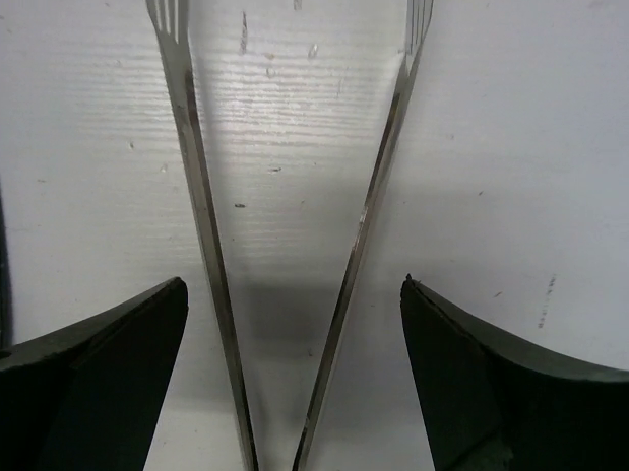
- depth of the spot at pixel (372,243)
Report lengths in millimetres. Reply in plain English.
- Seen from the camera, the spot at pixel (372,243) lies at a depth of 174 millimeters.
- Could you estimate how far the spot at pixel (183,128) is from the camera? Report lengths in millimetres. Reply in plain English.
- The photo places the spot at pixel (183,128) at a depth of 164 millimeters.
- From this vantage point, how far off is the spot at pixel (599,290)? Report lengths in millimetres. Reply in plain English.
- The spot at pixel (599,290) lies at roughly 179 millimeters from the camera.
